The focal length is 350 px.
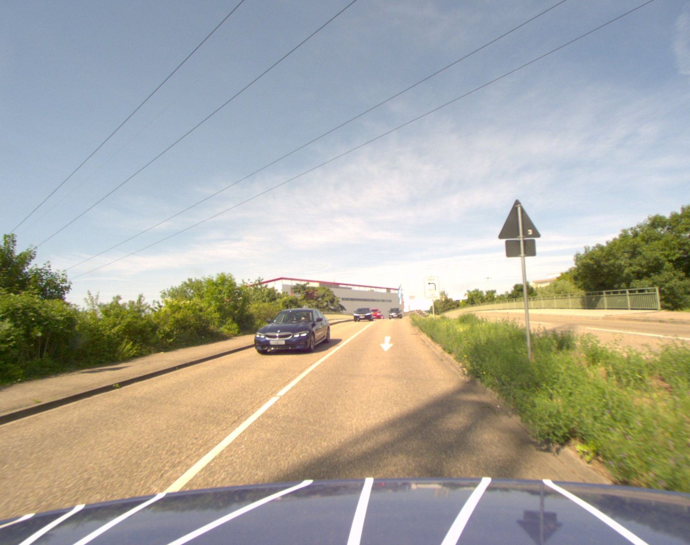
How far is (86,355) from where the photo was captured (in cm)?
998

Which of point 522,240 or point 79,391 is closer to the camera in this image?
point 522,240

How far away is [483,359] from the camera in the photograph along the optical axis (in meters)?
5.74

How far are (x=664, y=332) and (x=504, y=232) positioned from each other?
7899mm

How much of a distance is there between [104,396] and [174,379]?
172 cm

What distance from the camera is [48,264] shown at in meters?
18.3

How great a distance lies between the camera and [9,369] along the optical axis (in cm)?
817

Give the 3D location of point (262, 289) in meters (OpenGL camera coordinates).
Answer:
(-8.70, -2.06, -38.07)

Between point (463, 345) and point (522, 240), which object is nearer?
point (522, 240)

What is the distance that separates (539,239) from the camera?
6.23 m

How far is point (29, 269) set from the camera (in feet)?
61.3

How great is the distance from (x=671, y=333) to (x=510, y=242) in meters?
7.85

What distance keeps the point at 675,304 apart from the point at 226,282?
25863mm

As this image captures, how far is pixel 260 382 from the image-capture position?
7509 mm

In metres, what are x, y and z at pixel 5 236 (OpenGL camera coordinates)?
(-15.51, 1.52, -17.39)

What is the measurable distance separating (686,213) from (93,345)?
29.0m

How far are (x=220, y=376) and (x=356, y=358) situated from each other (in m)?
3.79

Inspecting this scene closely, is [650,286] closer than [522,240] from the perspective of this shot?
No

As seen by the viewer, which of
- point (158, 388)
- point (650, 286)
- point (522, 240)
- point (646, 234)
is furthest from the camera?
point (646, 234)

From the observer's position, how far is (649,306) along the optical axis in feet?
62.6

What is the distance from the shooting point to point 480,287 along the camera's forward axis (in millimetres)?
75332

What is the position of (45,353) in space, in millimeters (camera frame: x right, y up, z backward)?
(-7390, -2080, -9032)

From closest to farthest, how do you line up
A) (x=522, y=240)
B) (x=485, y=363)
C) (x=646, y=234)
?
1. (x=485, y=363)
2. (x=522, y=240)
3. (x=646, y=234)
